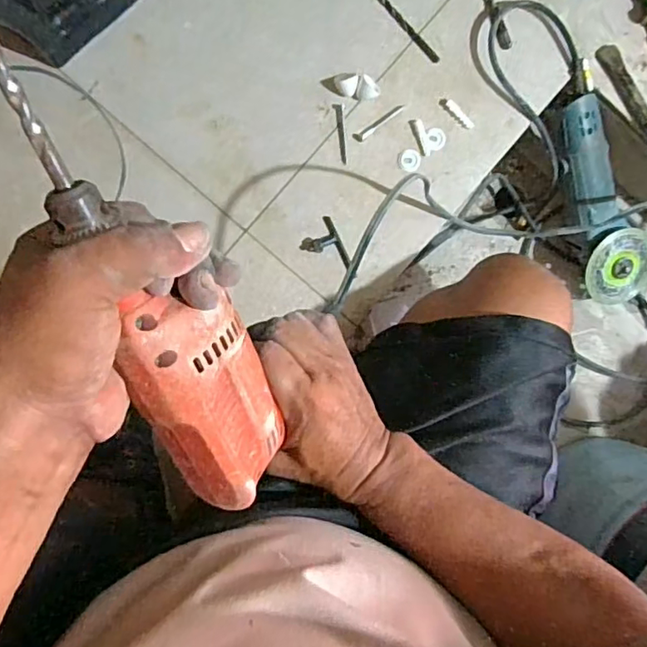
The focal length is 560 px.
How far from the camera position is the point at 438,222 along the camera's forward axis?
654 millimetres

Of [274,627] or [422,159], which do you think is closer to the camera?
[274,627]

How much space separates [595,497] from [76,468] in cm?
57.5

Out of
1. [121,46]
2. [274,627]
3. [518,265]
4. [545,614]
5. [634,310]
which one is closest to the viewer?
[274,627]

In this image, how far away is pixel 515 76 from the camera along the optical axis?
66.0 cm

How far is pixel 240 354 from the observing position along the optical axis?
0.321 m

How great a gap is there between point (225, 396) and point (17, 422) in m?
0.106

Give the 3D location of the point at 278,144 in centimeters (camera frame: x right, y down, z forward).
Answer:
(-5.1, -20.7, 64.3)

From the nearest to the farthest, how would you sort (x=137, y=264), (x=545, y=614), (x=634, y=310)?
(x=137, y=264) < (x=545, y=614) < (x=634, y=310)

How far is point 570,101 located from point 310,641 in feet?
2.121

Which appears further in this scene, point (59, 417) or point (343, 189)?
point (343, 189)

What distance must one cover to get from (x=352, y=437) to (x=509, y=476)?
0.174 meters

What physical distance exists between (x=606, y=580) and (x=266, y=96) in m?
0.564

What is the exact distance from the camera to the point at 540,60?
65.0 cm

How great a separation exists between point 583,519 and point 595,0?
1.977 ft

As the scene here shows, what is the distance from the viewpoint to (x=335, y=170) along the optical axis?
25.50 inches

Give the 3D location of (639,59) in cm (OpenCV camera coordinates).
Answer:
(38.2, -31.9, 65.2)

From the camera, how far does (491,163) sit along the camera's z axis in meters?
0.659

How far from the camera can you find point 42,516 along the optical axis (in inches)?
10.67

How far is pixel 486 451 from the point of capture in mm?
480

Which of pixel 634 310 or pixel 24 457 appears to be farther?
pixel 634 310

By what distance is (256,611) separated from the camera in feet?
0.983

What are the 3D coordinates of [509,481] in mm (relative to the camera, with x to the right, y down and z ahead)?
(163, 136, 486)
